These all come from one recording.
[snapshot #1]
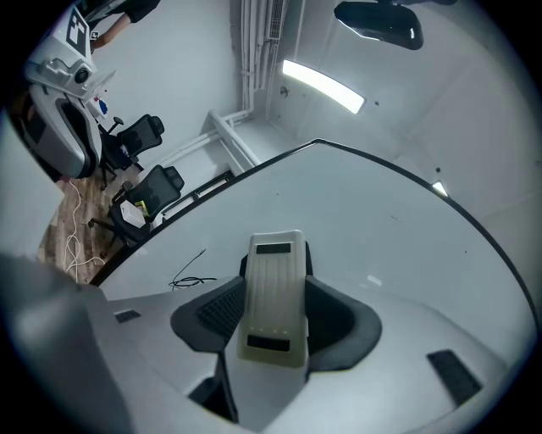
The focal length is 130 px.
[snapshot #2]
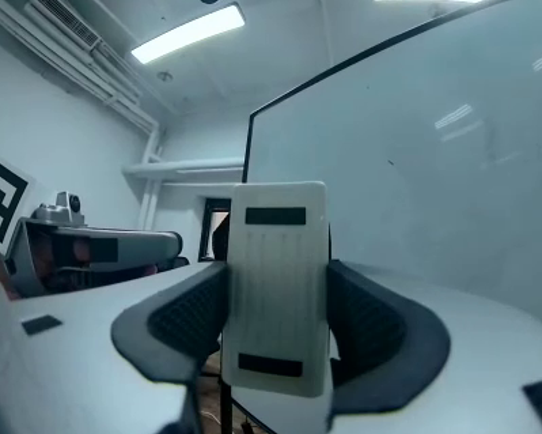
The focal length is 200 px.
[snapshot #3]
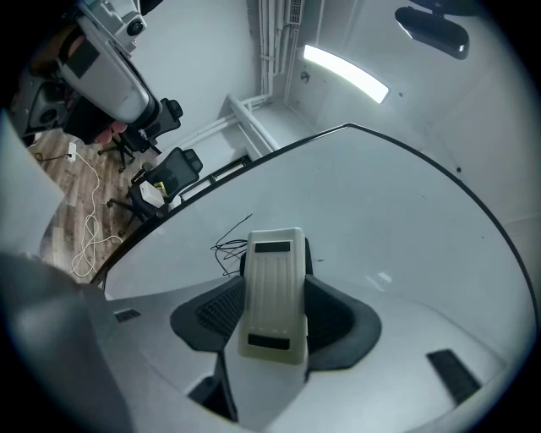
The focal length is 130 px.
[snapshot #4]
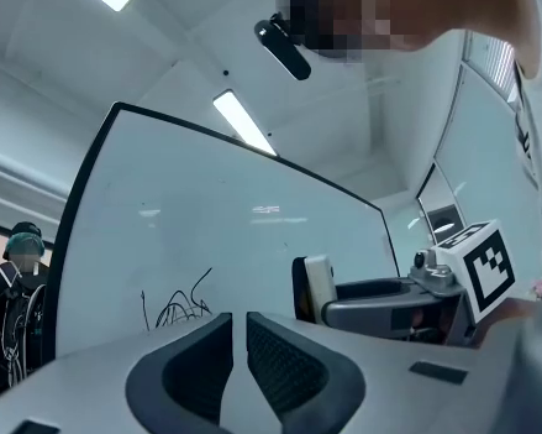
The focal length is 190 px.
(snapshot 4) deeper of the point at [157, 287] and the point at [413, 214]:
point at [413, 214]
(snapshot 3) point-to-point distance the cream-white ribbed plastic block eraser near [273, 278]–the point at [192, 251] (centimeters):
14.1
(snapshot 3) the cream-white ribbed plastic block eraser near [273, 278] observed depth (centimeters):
9.6
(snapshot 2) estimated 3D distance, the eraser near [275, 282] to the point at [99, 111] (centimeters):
321.8
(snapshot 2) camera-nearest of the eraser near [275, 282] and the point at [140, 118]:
eraser near [275, 282]
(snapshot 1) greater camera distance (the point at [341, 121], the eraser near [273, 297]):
point at [341, 121]
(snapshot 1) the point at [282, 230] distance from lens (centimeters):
16.3
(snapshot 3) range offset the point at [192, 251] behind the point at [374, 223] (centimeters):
4.1
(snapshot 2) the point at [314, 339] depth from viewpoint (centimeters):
9.1
